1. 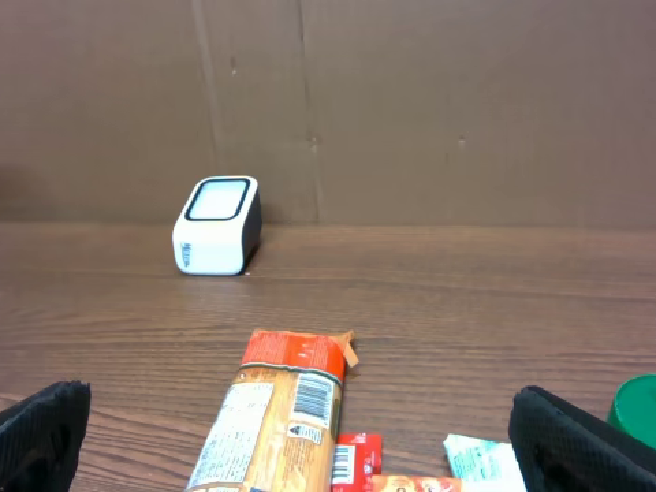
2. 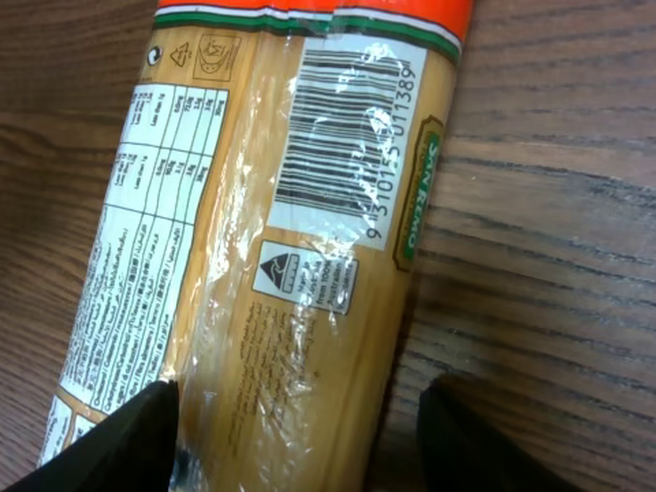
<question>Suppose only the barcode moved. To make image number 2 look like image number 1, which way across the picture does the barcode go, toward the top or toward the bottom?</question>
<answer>toward the bottom</answer>
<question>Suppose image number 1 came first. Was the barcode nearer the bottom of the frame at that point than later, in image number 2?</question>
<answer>yes</answer>
